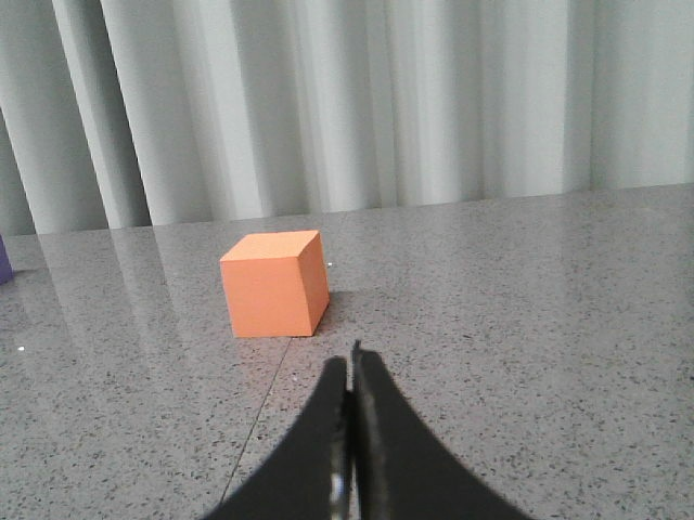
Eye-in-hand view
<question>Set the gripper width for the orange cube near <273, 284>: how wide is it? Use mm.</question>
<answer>The physical width of the orange cube near <273, 284> comes out to 82 mm.</answer>
